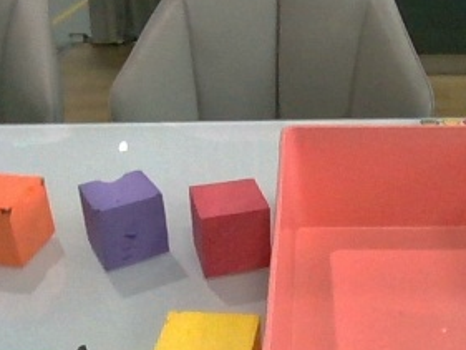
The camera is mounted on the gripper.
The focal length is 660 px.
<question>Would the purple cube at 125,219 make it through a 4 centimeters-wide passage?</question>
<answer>no</answer>
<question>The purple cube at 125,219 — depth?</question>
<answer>~56.6 centimeters</answer>
